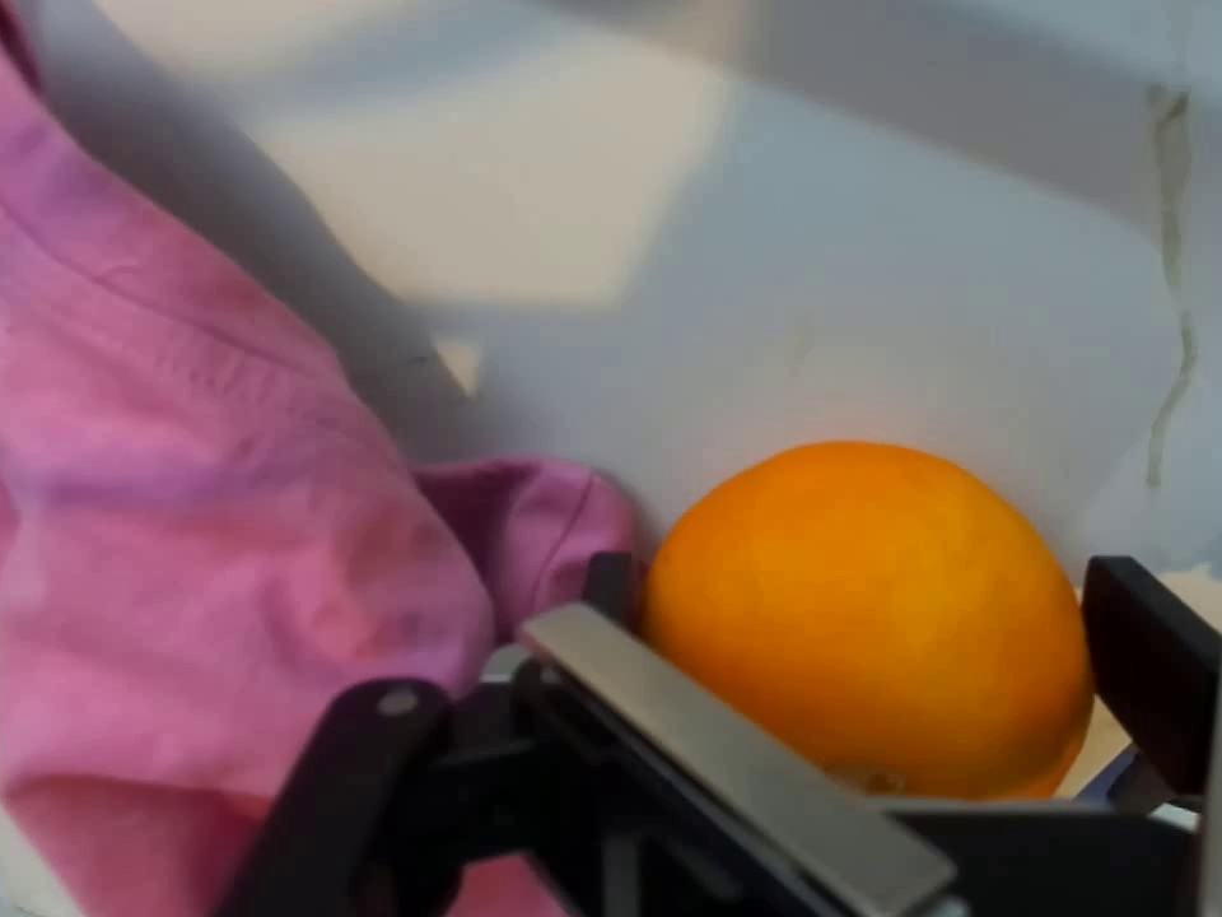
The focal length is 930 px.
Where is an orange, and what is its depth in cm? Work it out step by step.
Pixel: (875, 611)
Edges: (710, 490), (1079, 751)
Size in pixels = √((1079 - 710)² + (751 - 490)²) = 452 px
Real size ≈ 7.0 cm
Depth = focal length × real size / size in pixels = 930 × 7.0 / 452 = 14.4 cm
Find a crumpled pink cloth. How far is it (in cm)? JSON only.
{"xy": [197, 511], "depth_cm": 12.8}
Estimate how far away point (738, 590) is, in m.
0.14
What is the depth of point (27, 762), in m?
0.13
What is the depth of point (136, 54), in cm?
13.5
